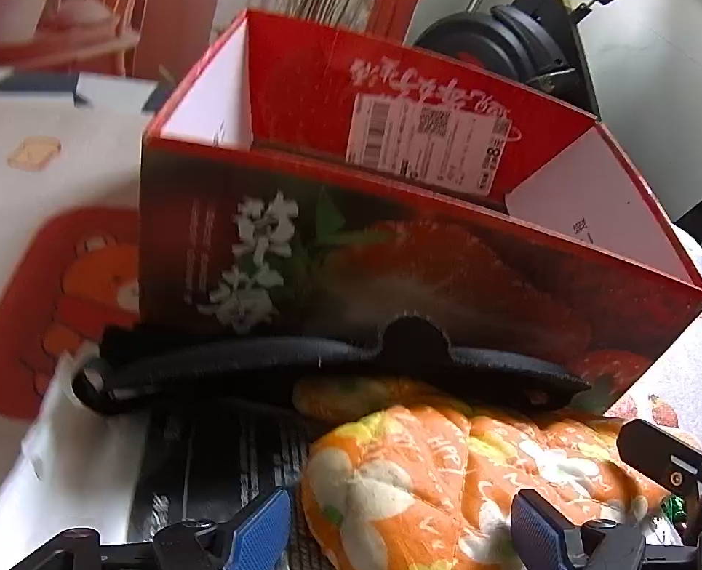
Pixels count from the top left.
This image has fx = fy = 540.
Of the surface at (253, 87) and the surface at (326, 230), which has the smaller depth? Reply in plain English. Answer: Of the surface at (253, 87) and the surface at (326, 230), the lower depth value goes to the surface at (326, 230).
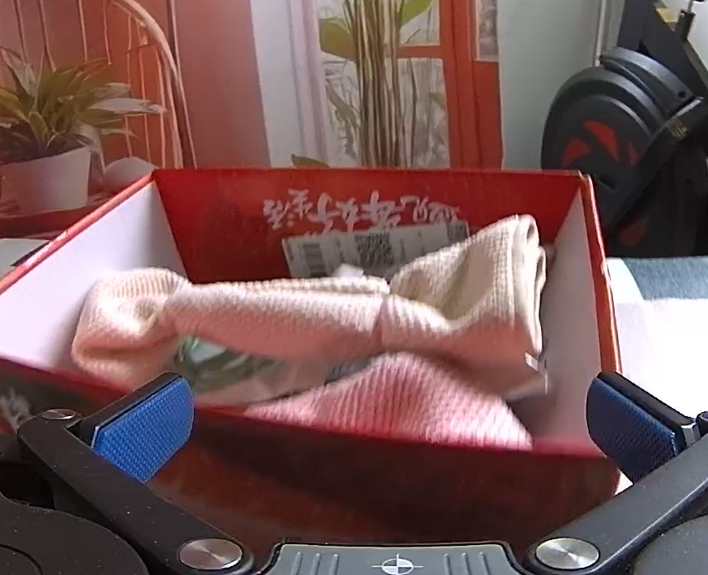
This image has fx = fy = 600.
Of the surface at (261, 306) and the surface at (603, 156), which has the smaller depth? Reply in plain English. Answer: Of the surface at (261, 306) and the surface at (603, 156), the lower depth value goes to the surface at (261, 306).
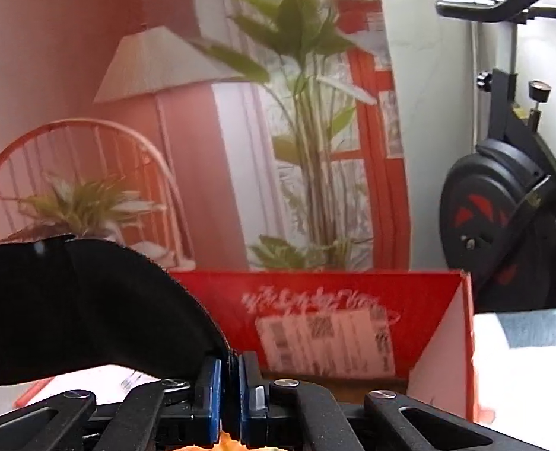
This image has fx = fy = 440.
Of the surface at (439, 64) and the surface at (206, 49), which has the smaller depth? Reply in plain English. Answer: Of the surface at (439, 64) and the surface at (206, 49), the lower depth value goes to the surface at (206, 49).
